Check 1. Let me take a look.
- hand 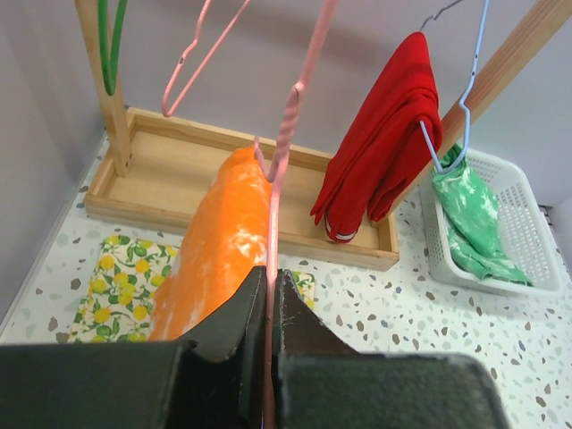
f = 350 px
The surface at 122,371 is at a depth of 3.1 centimeters.
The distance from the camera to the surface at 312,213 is 63.0 centimeters.
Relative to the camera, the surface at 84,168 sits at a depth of 65.5 centimeters.
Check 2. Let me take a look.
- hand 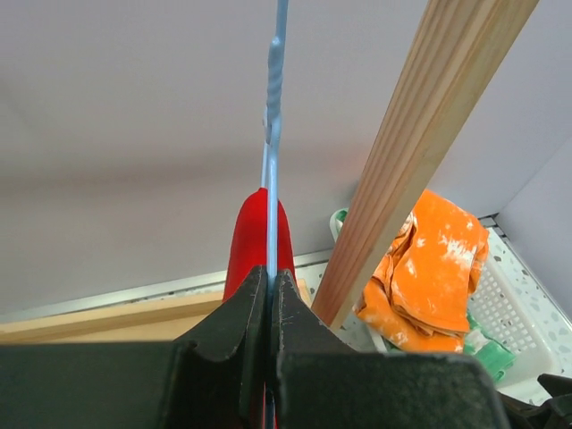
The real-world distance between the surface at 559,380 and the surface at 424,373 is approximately 39.1 centimeters.
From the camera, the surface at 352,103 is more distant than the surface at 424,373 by 41.7 centimeters.
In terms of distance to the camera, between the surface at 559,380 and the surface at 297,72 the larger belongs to the surface at 297,72.
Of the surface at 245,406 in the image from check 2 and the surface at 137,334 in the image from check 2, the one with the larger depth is the surface at 137,334 in the image from check 2.
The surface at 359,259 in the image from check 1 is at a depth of 68.2 centimeters.
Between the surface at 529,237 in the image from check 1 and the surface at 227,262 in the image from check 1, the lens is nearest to the surface at 227,262 in the image from check 1.
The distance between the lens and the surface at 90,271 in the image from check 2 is 55.2 centimeters.
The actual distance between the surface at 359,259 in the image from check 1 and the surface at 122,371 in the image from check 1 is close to 67.0 centimeters.
